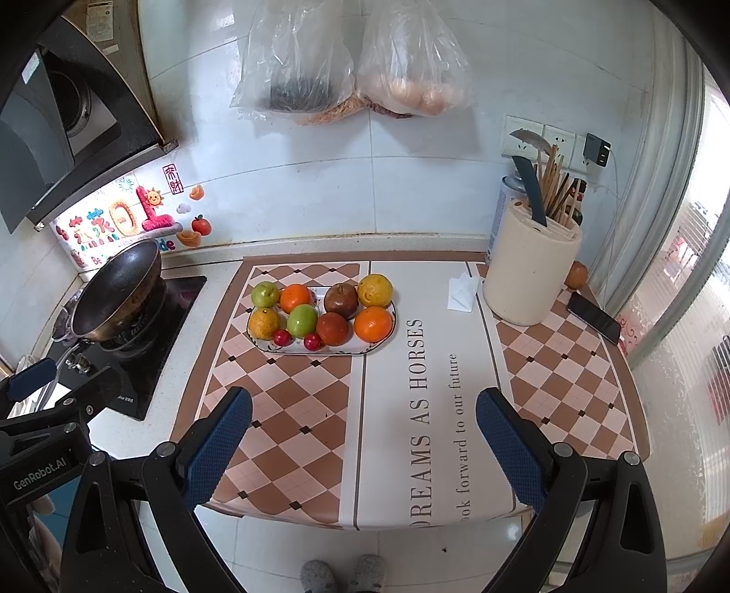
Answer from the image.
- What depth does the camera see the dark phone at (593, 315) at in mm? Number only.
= 478
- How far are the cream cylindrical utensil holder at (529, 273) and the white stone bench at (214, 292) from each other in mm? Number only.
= 671
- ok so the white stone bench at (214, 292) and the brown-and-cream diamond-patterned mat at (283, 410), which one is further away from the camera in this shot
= white stone bench
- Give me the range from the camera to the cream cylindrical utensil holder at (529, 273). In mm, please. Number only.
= 410
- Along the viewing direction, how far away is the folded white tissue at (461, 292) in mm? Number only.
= 534
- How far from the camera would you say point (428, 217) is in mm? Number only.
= 599
